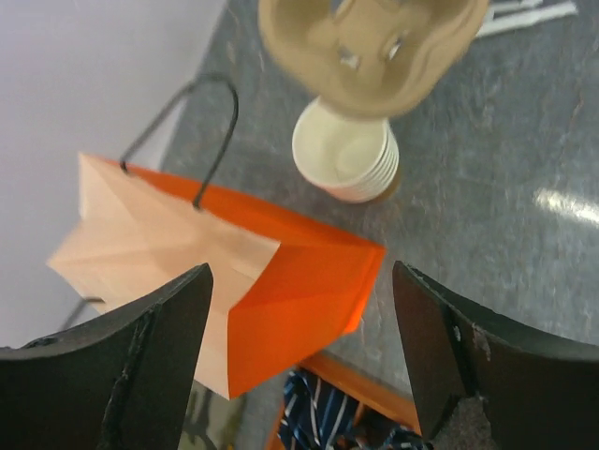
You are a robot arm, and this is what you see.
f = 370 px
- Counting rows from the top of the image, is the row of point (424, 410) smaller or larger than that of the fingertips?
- larger
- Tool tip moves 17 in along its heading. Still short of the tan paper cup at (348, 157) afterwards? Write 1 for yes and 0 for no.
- 0
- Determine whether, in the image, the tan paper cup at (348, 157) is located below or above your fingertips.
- above
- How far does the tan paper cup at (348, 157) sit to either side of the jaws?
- right 4.9 cm
